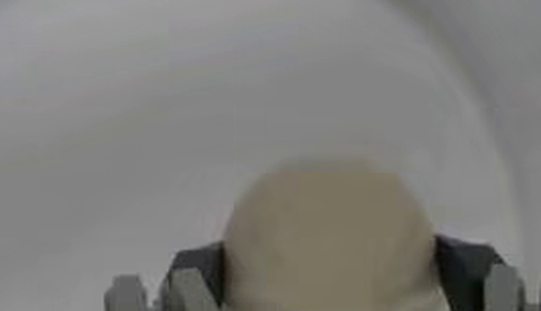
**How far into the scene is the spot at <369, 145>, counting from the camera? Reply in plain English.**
The estimated depth of the spot at <369, 145> from the camera is 34.7cm.

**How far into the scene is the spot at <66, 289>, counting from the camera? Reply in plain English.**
The estimated depth of the spot at <66, 289> from the camera is 32.9cm.

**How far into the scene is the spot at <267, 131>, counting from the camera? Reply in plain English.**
The estimated depth of the spot at <267, 131> from the camera is 34.2cm.

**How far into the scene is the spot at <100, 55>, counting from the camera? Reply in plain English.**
The estimated depth of the spot at <100, 55> from the camera is 32.5cm.

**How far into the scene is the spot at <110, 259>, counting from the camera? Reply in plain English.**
The estimated depth of the spot at <110, 259> from the camera is 33.2cm.

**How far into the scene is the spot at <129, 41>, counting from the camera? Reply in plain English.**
The estimated depth of the spot at <129, 41> from the camera is 32.6cm.

